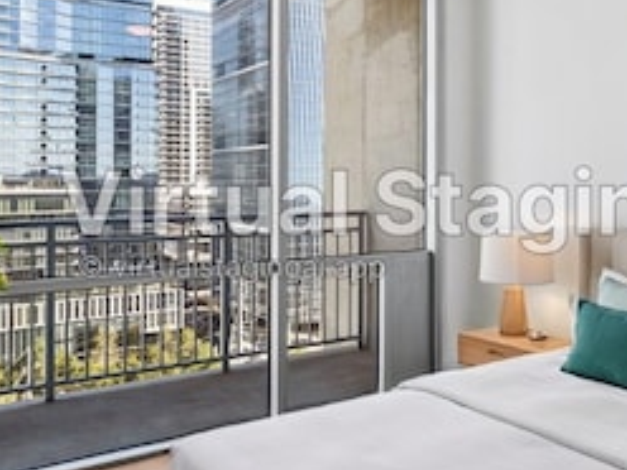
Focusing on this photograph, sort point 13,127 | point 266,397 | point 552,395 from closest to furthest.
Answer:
point 552,395 → point 13,127 → point 266,397

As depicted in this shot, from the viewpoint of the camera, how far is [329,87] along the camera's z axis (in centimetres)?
440

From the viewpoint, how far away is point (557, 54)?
398cm

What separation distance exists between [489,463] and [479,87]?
308 centimetres

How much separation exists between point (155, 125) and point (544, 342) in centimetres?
235

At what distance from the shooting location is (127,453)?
13.0ft

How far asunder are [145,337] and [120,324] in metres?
0.18

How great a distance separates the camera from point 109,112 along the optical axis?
156 inches

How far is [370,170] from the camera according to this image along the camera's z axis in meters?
4.61

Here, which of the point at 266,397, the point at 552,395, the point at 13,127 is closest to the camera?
the point at 552,395

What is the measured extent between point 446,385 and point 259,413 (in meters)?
1.81

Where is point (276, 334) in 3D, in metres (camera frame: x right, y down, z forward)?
(-0.16, 0.55, 4.18)

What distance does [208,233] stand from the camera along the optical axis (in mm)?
4254

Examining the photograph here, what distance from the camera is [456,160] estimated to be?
15.2ft

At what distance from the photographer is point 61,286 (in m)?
3.80

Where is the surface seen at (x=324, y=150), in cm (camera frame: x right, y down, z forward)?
(10, -51, 438)

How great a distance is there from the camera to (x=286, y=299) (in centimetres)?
423

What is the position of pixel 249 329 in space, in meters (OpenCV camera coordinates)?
(-0.35, 0.58, 4.65)

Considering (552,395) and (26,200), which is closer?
(552,395)

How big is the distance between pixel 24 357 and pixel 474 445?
122 inches

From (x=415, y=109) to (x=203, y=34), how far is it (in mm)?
1392
